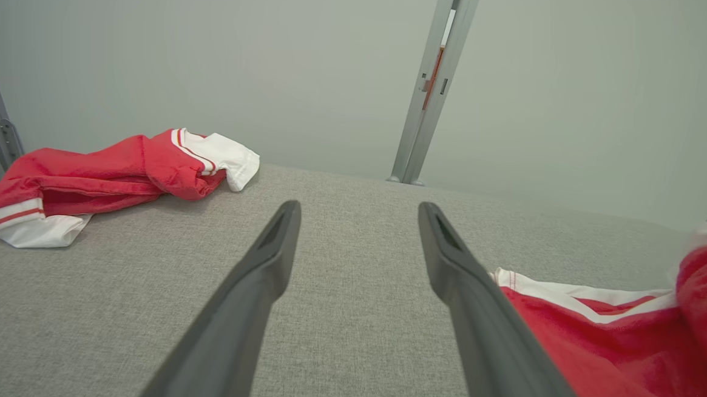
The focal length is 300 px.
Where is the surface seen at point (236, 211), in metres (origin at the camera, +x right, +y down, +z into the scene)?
(-0.127, 0.014, 0.320)

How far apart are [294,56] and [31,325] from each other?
601 mm

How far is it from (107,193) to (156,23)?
1.690ft

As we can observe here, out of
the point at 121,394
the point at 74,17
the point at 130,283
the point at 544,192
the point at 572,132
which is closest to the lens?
the point at 121,394

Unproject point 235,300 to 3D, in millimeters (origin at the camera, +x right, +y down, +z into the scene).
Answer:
(-26, 23, 65)

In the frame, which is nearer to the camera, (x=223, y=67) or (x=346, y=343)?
(x=346, y=343)

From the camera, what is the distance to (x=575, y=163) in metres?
0.772

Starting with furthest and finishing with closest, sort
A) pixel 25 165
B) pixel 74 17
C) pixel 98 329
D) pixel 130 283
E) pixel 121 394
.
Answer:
pixel 74 17
pixel 25 165
pixel 130 283
pixel 98 329
pixel 121 394

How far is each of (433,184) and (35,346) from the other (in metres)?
0.763

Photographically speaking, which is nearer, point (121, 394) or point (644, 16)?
point (121, 394)

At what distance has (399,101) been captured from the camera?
683mm

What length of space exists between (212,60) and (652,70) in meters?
0.997

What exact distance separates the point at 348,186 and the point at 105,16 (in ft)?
2.115

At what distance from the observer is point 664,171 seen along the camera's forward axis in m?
0.787

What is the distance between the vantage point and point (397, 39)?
0.617 meters

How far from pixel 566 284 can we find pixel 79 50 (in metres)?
0.966

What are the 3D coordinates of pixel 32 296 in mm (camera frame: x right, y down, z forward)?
(-234, 72, 201)

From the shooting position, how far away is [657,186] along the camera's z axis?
0.812 meters

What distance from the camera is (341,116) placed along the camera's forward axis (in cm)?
69.8

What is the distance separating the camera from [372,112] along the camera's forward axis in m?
0.695

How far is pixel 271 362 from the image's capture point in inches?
7.67

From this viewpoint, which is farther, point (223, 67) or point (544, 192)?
point (544, 192)

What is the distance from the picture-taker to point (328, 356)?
0.672 ft
